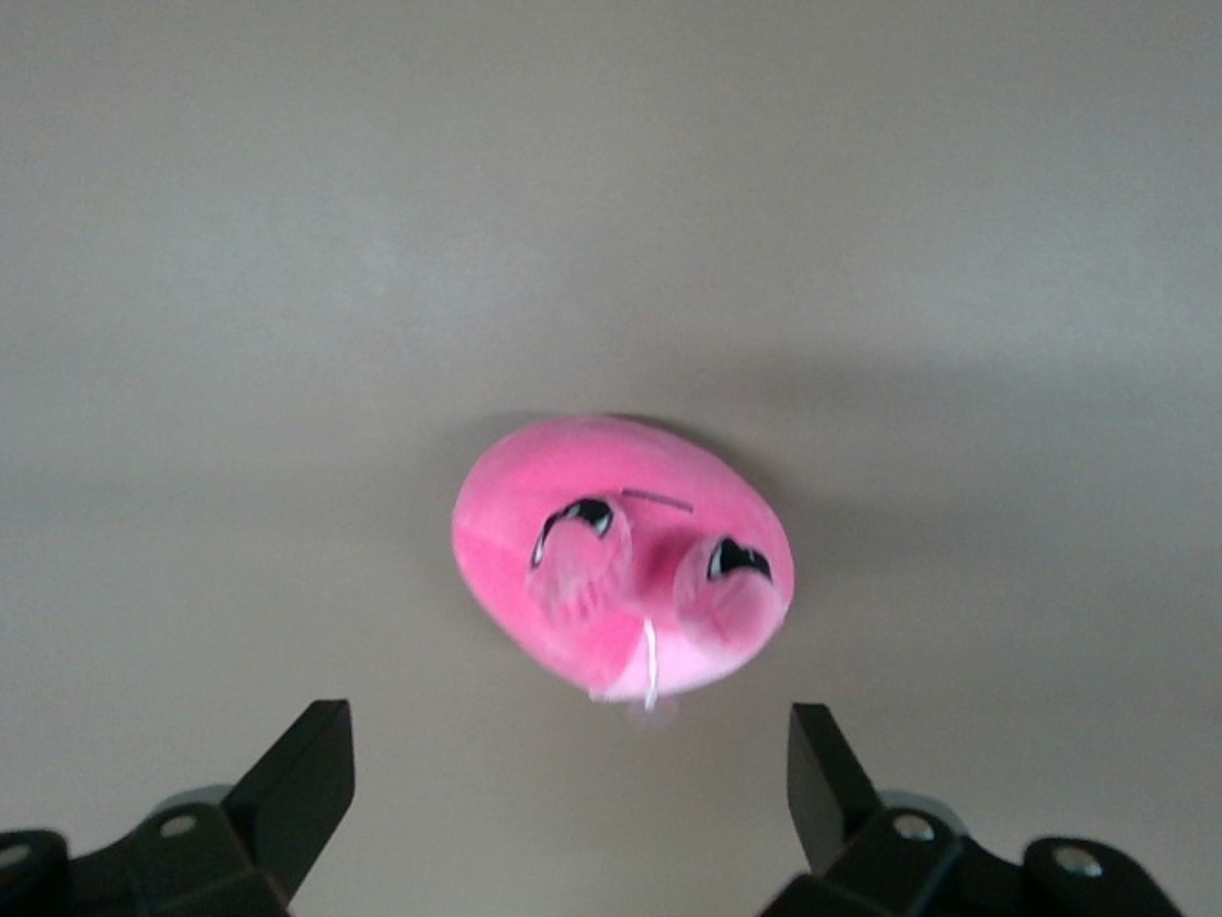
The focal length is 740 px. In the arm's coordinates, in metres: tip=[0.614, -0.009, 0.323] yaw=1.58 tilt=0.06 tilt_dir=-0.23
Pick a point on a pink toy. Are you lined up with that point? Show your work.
Pink toy: pixel (634, 564)
Where the gripper would land: (596, 573)
Error right in the picture ≈ 0.015 m
Error up in the picture ≈ -0.006 m
Picture right, in the arm's axes = (cos(yaw), sin(yaw)) = (cos(1.58), sin(1.58)) = (-0.009, 1.000)
Picture up, in the arm's axes = (-sin(yaw), cos(yaw)) = (-1.000, -0.009)
Move = error right × picture right + error up × picture up = 0.015 × (-0.009, 1.000) + (-0.006) × (-1.000, -0.009) = (0.006, 0.015) m
New position = tip + move = (0.614, -0.009) + (0.006, 0.015) = (0.620, 0.006) m
Distance to move = √(0.006² + 0.015²) = 0.016 m
Lined up (within 0.02 m)? 0.016 < 0.02, so yes
